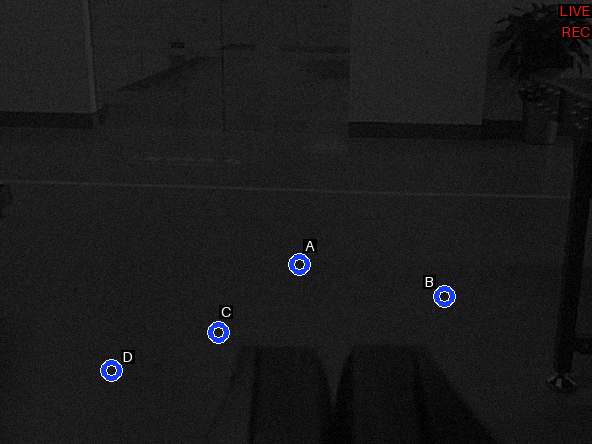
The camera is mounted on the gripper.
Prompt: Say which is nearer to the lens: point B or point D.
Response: point D

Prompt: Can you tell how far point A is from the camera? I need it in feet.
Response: approx. 8.7 feet

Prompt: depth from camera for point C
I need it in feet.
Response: approx. 6.9 feet

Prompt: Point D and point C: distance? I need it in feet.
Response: approx. 1.0 feet

